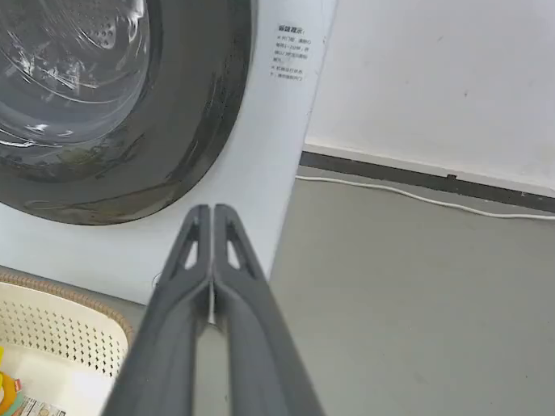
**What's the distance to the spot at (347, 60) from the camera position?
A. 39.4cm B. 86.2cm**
B

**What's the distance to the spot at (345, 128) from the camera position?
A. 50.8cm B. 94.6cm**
B

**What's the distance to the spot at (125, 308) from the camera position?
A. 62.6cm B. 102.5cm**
A

